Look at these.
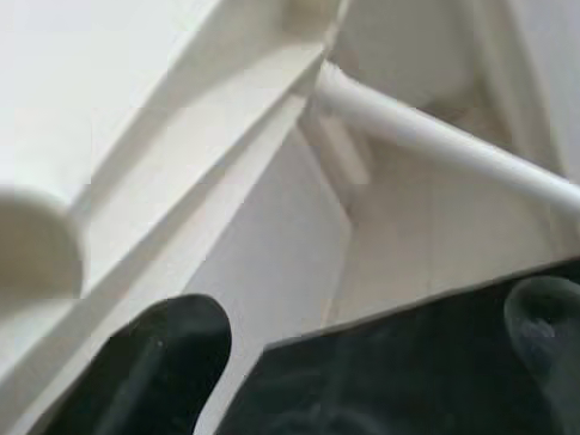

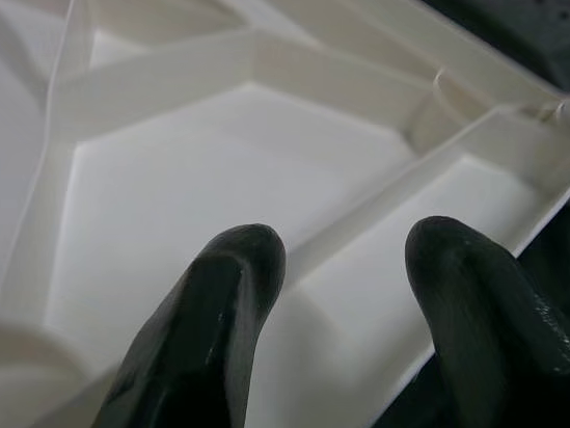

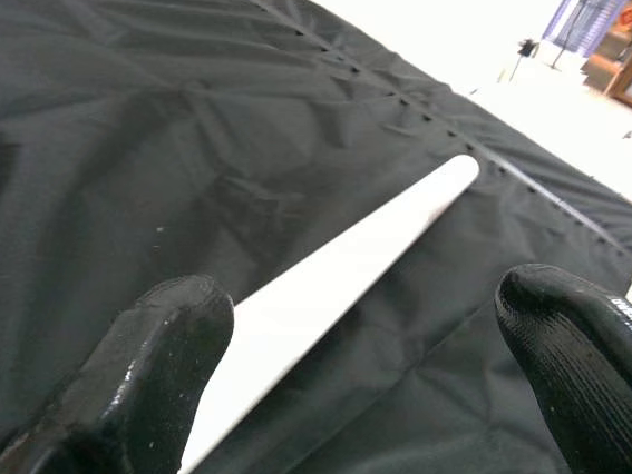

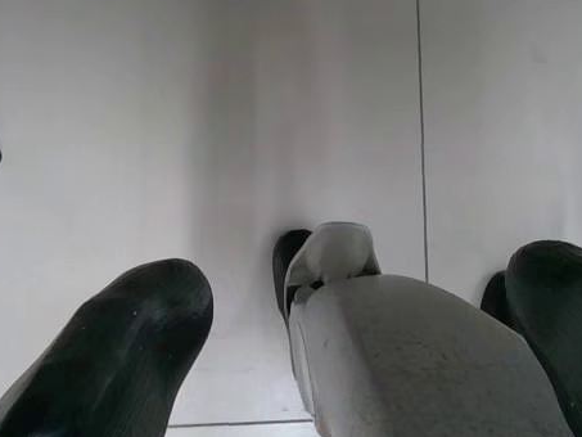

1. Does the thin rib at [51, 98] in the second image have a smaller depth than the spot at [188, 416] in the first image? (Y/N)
N
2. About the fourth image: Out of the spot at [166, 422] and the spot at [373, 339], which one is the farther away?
spot at [373, 339]
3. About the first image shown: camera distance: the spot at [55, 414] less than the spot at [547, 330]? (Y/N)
Y
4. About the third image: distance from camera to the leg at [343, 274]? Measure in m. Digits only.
0.239
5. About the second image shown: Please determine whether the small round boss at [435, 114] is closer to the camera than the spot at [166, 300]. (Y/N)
N
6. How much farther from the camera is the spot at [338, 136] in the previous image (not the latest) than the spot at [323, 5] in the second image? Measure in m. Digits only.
0.108
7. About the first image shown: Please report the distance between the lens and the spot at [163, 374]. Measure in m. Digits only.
0.074
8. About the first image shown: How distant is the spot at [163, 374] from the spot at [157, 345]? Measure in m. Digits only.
0.004
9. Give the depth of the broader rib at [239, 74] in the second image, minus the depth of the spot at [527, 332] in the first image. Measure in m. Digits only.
0.135
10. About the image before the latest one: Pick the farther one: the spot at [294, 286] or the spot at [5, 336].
spot at [294, 286]
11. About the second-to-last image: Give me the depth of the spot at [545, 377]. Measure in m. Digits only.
0.080
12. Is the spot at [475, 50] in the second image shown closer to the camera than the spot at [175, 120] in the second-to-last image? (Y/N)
Y
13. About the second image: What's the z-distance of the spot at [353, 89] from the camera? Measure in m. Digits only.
0.230
